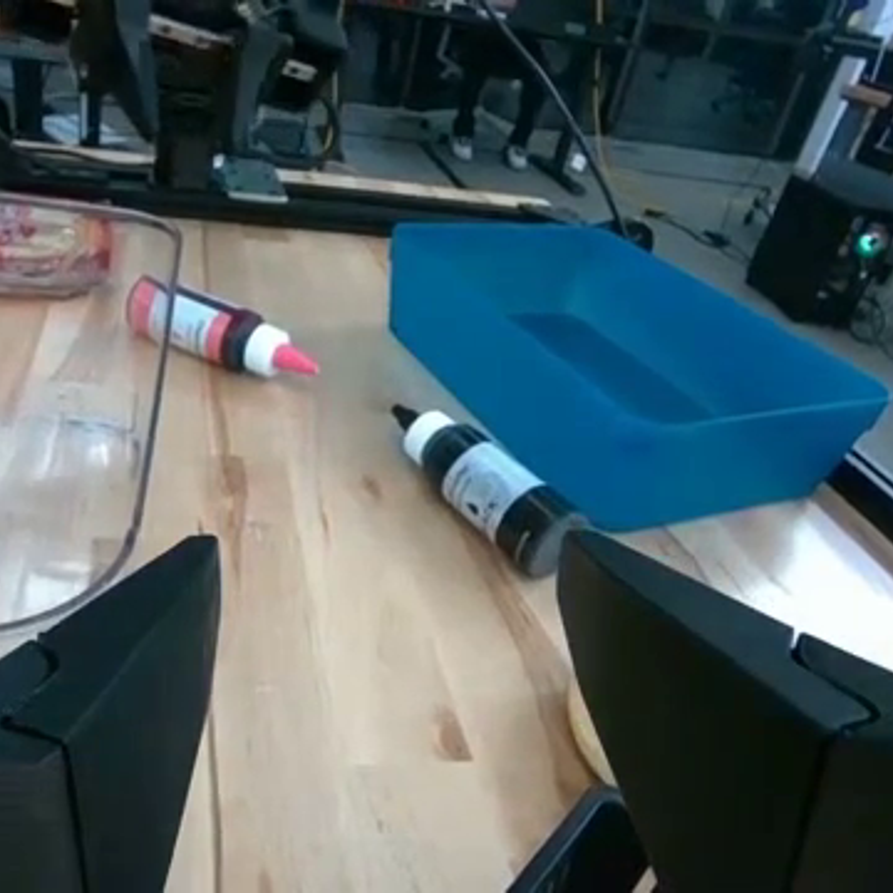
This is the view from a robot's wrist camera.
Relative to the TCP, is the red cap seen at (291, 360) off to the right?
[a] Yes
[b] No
[b]
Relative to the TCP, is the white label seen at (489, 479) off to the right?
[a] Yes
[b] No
[a]
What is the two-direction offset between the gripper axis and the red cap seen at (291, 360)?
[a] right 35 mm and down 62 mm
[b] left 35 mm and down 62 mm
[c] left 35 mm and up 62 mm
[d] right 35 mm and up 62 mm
[b]
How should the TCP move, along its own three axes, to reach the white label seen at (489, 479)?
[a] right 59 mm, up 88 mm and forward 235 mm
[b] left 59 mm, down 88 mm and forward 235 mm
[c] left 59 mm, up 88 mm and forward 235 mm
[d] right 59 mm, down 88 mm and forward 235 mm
[d]
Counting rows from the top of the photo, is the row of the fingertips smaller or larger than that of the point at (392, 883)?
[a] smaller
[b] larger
[a]
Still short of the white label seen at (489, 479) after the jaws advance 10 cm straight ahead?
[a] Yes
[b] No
[a]
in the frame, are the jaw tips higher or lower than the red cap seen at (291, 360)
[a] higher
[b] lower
[b]
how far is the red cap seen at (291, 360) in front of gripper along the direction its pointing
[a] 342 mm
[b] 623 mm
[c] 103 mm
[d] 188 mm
[a]
